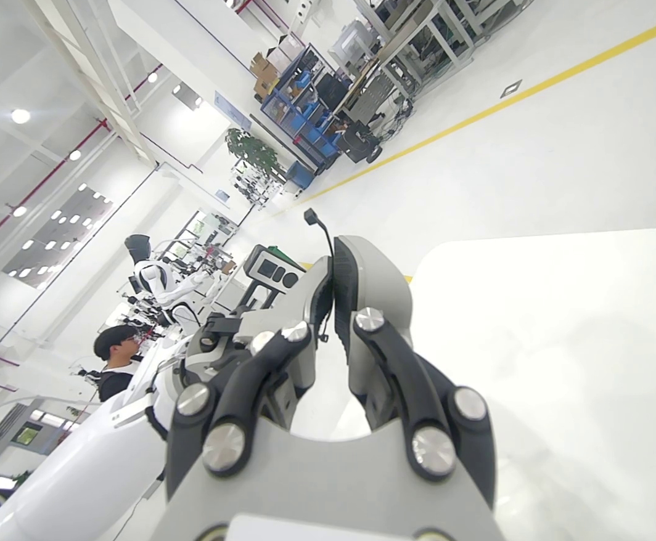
What's the distance to the surface at column 613, row 55 from the camera position? Report lengths in centimeters. No need to be exact. Answer in JSON.
Answer:
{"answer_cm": 133}
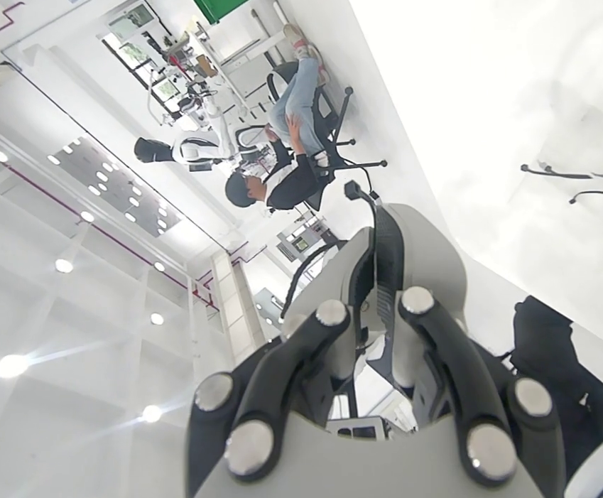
What's the distance to the surface at column 546, row 244 from the camera position? Report lengths in centimeters. No need to be exact. Answer in JSON.
Answer:
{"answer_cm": 30}
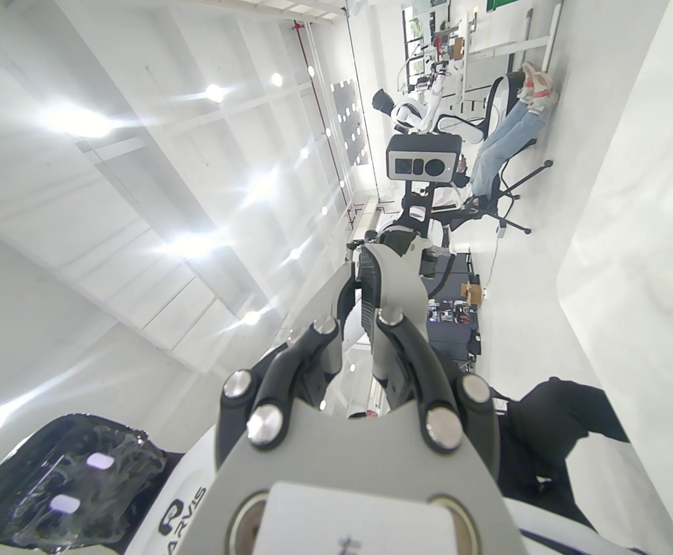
What's the distance to the surface at column 508, row 56 from the camera position? Report lengths in centimeters. No need to be exact. Answer in JSON.
Answer:
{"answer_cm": 219}
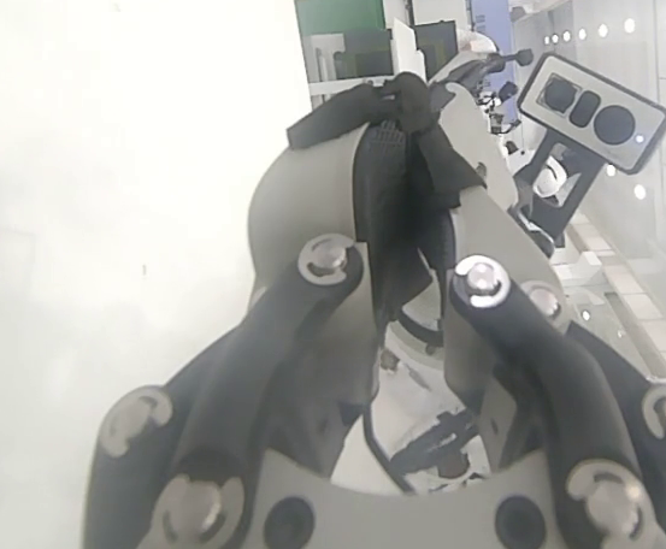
What's the distance to the surface at column 343, row 154 from the camera position? Report lengths in centimeters. No need to be exact. Answer in JSON.
Answer:
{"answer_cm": 11}
